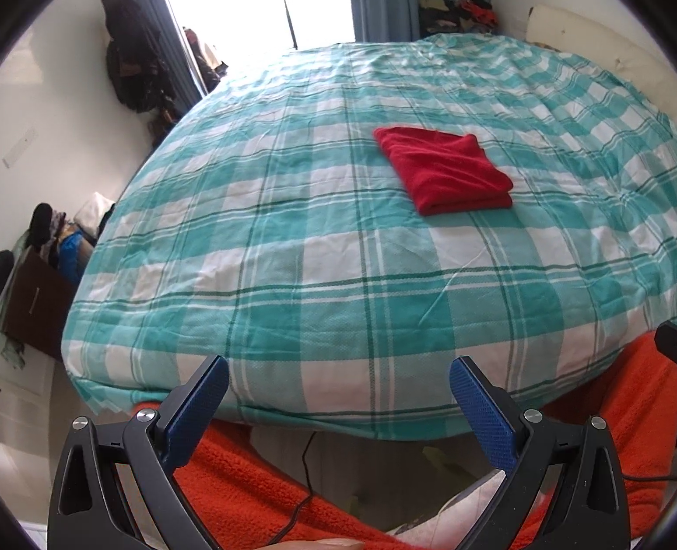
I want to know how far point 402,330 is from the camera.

29.1cm or so.

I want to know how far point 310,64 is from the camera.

92.8cm or so.

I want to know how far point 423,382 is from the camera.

27.7cm or so.

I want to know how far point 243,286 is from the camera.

34.1cm or so.

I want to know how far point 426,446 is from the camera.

59.1cm or so.

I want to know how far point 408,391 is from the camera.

27.9cm or so.

